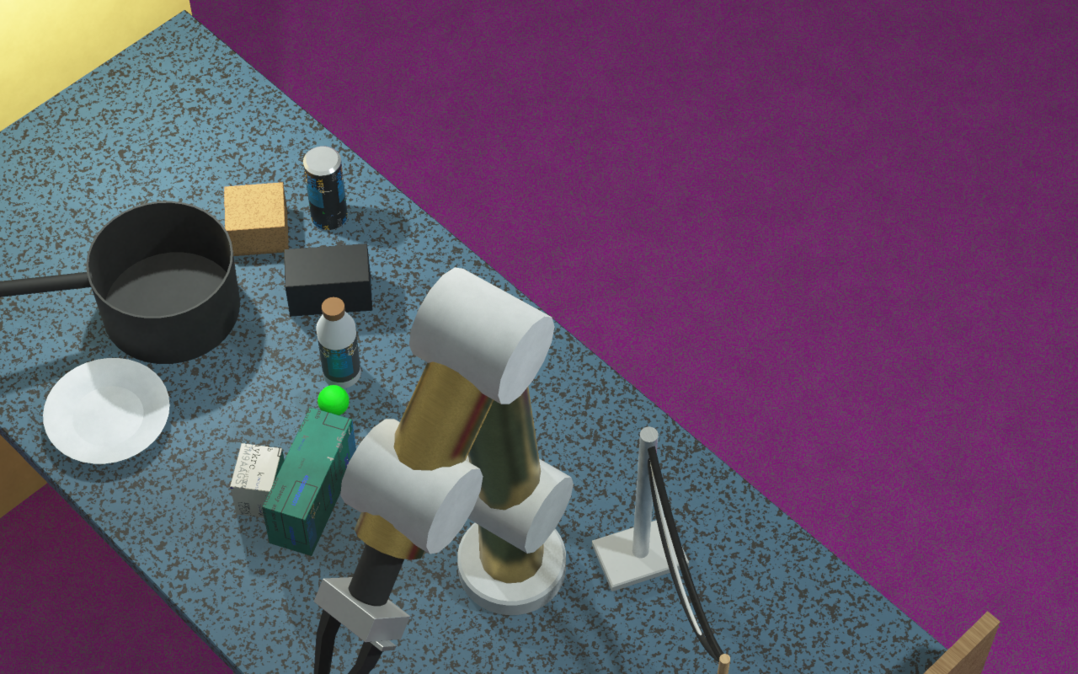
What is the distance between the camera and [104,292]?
10.193 feet

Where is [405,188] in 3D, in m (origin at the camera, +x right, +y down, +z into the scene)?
(-0.264, -0.294, 4.366)

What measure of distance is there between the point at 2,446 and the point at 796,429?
1.416m

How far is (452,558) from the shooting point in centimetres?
288.5

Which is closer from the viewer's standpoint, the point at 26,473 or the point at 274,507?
the point at 274,507

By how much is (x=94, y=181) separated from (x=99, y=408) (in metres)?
0.402

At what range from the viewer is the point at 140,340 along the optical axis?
3.017m

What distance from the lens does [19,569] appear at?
12.737ft

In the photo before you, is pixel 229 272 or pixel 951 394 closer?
pixel 229 272

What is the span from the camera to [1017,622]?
382.1cm

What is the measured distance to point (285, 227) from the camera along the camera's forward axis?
123.78 inches

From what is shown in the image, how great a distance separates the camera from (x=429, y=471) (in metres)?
2.381

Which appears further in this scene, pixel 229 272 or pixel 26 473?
pixel 26 473

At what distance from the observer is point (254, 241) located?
3141mm

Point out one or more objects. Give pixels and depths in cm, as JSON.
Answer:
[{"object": "box", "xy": [328, 278], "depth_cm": 305.4}]

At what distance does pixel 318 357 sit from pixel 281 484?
0.279m

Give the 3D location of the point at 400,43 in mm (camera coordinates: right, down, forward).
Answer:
(-288, -609, 4584)

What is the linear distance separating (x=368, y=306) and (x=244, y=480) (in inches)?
14.03
